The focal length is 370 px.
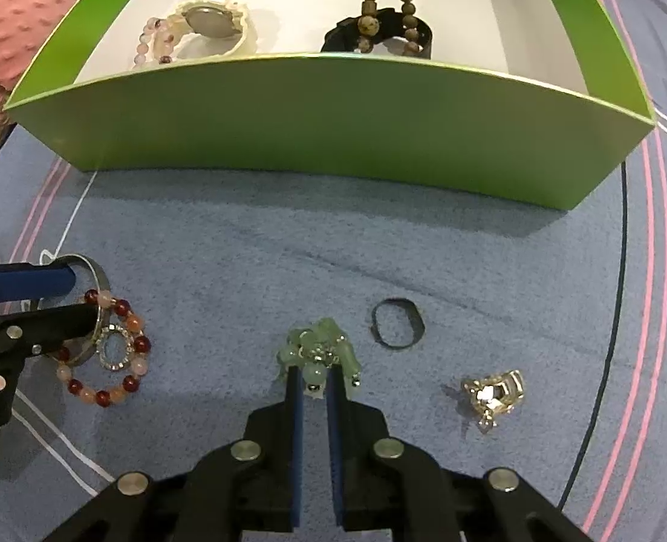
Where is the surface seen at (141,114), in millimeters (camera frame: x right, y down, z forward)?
(-77, -65, 128)

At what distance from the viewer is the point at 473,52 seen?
0.18 m

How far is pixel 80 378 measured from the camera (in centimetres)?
15.0

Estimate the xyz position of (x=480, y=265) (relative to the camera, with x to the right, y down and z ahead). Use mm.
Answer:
(62, -2, 149)

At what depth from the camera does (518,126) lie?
0.11m

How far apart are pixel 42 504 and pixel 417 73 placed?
269mm

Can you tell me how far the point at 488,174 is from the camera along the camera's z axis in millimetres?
139

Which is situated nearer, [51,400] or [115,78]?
[115,78]

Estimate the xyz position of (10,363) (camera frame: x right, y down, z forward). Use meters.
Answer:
(-0.118, 0.033, 0.095)

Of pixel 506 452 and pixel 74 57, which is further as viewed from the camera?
pixel 74 57

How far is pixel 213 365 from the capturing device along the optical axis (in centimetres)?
14.7

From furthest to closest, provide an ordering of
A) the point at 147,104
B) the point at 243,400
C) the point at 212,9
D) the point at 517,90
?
the point at 212,9 > the point at 243,400 > the point at 147,104 > the point at 517,90

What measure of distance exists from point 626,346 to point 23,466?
32.7 cm

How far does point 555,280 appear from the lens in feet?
0.47

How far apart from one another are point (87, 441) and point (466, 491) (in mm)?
171

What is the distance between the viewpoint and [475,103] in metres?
0.10

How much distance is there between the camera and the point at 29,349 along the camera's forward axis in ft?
0.36

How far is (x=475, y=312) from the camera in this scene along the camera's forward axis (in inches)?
5.65

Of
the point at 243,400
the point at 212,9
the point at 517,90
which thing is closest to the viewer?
the point at 517,90

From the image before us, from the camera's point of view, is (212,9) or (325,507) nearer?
(325,507)

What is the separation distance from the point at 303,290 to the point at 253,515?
0.325ft

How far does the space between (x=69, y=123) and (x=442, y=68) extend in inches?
6.27

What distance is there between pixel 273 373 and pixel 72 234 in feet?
0.47
